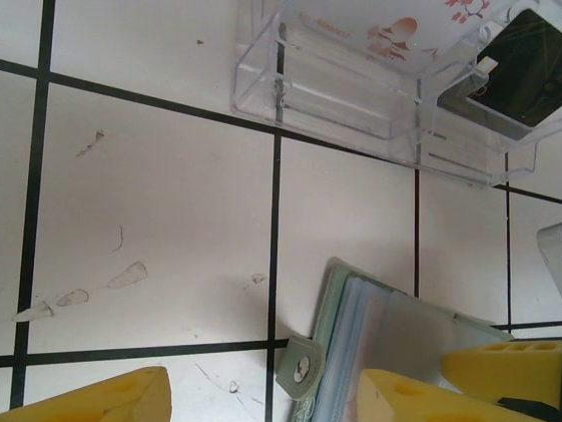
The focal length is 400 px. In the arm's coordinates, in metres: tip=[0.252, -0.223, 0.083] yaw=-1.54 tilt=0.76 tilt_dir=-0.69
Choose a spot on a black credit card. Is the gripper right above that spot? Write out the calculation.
Black credit card: at (531, 70)
Where the gripper would land: (164, 342)
Offset right in the image ~ 0.167 m
Offset up in the image ~ 0.131 m
Image right, in the arm's axes = (cos(yaw), sin(yaw)) = (cos(-1.54), sin(-1.54)) = (0.031, -1.000)
Image up, in the arm's axes = (-sin(yaw), cos(yaw)) = (1.000, 0.031)
Move = offset right * image right + offset up * image up = 0.167 * (0.031, -1.000) + 0.131 * (1.000, 0.031) = (0.136, -0.163) m
New position = tip + move = (0.252, -0.223) + (0.136, -0.163) = (0.388, -0.386) m
Length of the move = sqrt(0.136**2 + (-0.163)**2) = 0.212 m
Lined up (within 0.02 m)? 0.212 >= 0.02, so no
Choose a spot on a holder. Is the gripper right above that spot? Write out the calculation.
Holder: at (371, 112)
Where the gripper would land: (164, 342)
Offset right in the image ~ 0.114 m
Offset up in the image ~ 0.117 m
Image right, in the arm's axes = (cos(yaw), sin(yaw)) = (cos(-1.54), sin(-1.54)) = (0.031, -1.000)
Image up, in the arm's axes = (-sin(yaw), cos(yaw)) = (1.000, 0.031)
Move = offset right * image right + offset up * image up = 0.114 * (0.031, -1.000) + 0.117 * (1.000, 0.031) = (0.121, -0.110) m
New position = tip + move = (0.252, -0.223) + (0.121, -0.110) = (0.373, -0.333) m
Length of the move = sqrt(0.121**2 + (-0.110)**2) = 0.164 m
Lined up (within 0.02 m)? 0.164 >= 0.02, so no
